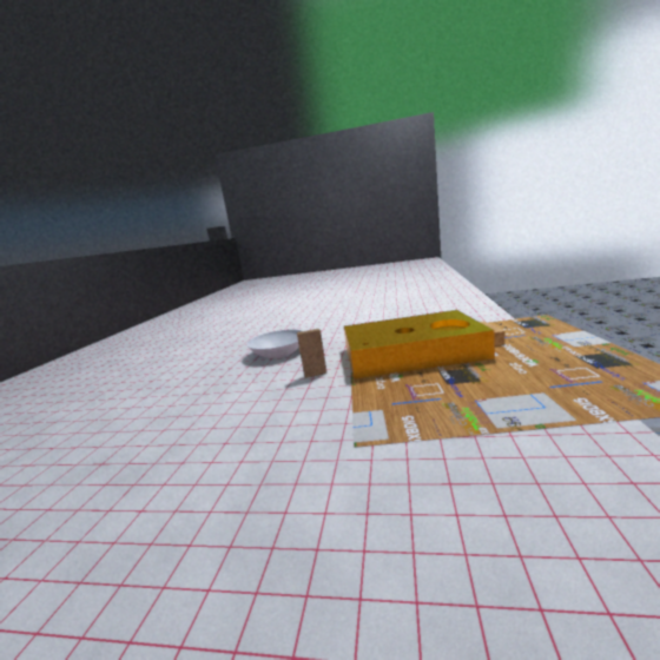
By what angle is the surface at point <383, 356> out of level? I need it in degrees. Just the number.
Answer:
90
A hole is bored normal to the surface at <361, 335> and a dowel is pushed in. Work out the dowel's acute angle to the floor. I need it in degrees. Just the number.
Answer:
90
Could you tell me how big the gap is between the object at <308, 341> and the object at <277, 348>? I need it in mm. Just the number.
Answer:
77
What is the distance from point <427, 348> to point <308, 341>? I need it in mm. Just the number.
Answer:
158
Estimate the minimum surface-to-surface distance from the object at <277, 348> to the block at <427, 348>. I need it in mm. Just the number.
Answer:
68
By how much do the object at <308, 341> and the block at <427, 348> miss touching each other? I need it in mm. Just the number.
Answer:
35
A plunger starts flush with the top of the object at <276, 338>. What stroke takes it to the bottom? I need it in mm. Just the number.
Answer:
25
